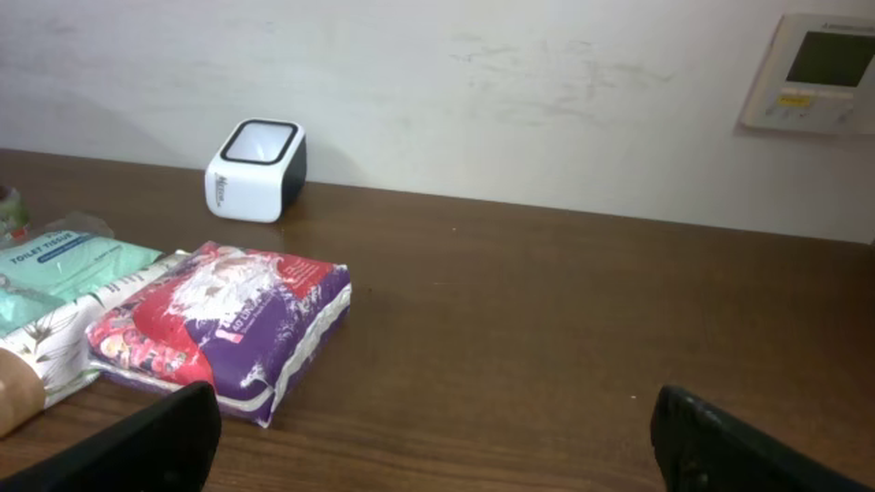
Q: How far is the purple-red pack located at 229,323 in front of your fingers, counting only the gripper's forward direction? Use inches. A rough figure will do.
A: Roughly 6in.
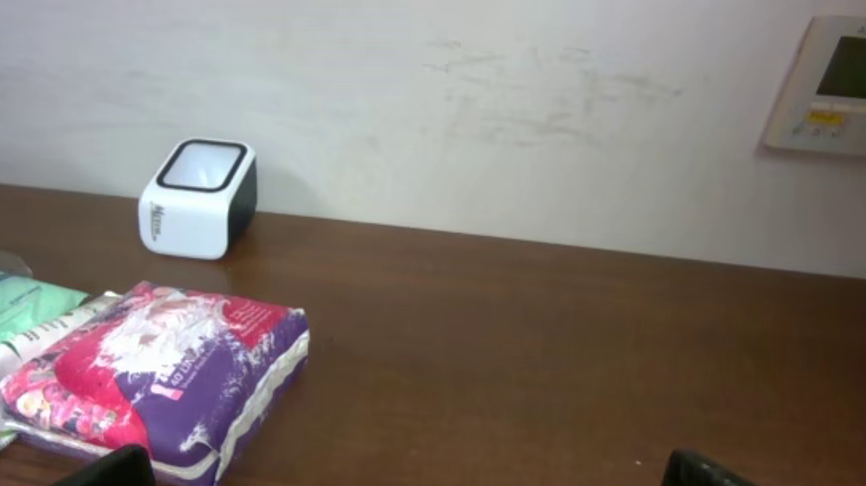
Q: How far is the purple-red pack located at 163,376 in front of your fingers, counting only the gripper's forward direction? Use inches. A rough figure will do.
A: Roughly 6in.
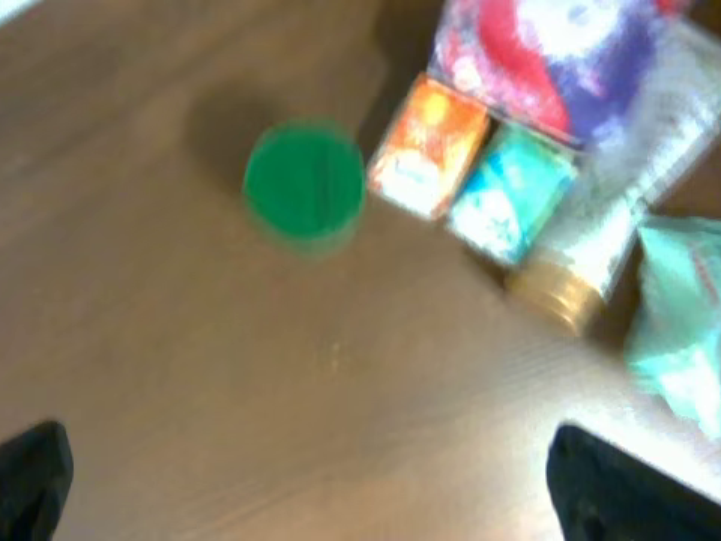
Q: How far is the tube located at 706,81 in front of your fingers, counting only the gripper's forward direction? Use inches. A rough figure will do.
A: Roughly 10in.
